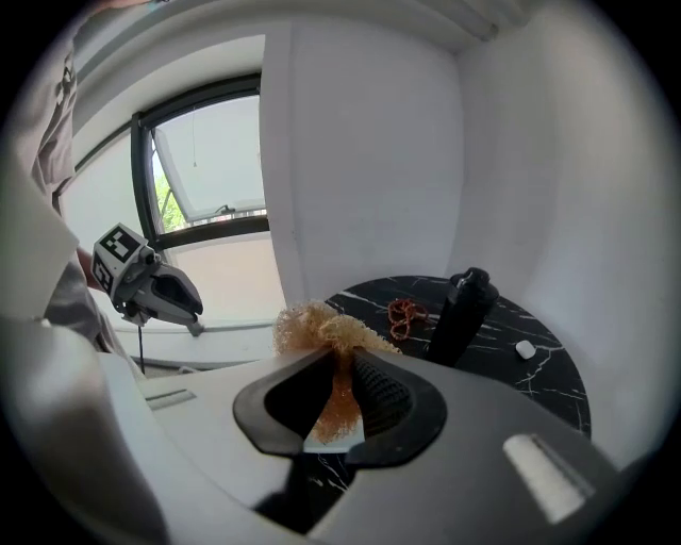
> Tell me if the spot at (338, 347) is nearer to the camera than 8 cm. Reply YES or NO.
NO
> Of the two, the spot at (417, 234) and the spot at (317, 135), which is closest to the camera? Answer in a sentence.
Of the spot at (417, 234) and the spot at (317, 135), the camera is closer to the spot at (317, 135).
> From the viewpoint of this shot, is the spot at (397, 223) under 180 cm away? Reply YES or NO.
YES
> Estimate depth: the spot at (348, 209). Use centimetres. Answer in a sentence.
Relative to the camera, the spot at (348, 209) sits at a depth of 68 cm.
